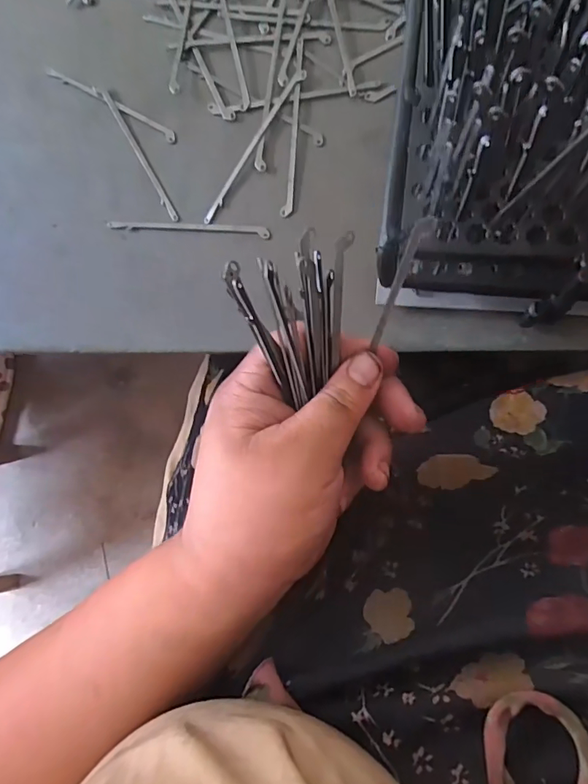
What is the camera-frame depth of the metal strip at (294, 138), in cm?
30.8
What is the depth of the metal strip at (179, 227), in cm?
32.1
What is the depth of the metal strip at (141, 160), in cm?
32.7
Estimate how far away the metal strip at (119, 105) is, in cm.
33.0
